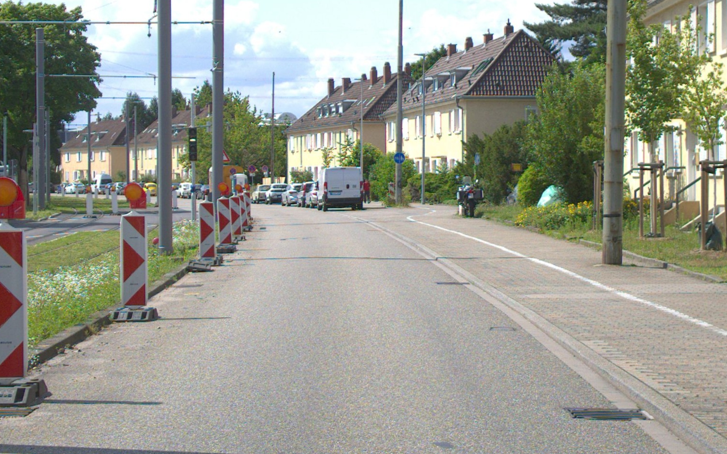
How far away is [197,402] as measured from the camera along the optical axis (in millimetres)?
10942

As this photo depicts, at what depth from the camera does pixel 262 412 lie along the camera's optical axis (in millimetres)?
10412

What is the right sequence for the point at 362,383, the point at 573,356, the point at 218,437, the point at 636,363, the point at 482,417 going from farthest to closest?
the point at 573,356
the point at 636,363
the point at 362,383
the point at 482,417
the point at 218,437

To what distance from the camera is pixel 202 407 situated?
1066 cm

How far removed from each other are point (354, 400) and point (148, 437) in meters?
1.81

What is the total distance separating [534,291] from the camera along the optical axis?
21282 mm

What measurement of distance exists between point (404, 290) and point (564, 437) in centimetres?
1174

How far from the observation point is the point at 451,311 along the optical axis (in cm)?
1808

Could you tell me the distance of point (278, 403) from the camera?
427 inches

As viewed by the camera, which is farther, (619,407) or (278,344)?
(278,344)

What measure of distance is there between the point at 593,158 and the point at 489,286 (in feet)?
76.2

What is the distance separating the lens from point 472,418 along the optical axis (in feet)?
33.8

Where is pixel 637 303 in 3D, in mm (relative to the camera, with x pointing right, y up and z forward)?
(3202, -884, 19335)

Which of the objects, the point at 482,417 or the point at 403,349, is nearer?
the point at 482,417

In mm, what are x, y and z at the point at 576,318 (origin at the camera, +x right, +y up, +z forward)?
(2211, -939, 17176)

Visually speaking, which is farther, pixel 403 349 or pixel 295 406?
pixel 403 349

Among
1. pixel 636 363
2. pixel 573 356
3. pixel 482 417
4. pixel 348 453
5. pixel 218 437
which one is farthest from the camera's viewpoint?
pixel 573 356

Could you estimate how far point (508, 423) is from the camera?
1010 cm

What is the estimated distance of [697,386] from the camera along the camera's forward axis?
11668mm

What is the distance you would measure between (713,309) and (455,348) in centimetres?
478

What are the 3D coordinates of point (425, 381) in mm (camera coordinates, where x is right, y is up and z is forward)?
(453, -1126, 12175)

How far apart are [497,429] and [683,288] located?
479 inches

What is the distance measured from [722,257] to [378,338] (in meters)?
14.4
